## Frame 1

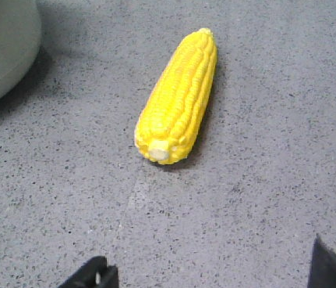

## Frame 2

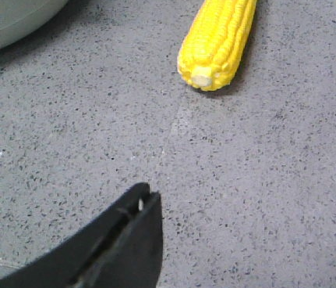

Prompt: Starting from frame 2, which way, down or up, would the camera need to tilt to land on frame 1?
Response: up

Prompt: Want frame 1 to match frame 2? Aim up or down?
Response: down

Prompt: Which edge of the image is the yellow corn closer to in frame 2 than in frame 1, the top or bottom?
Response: top

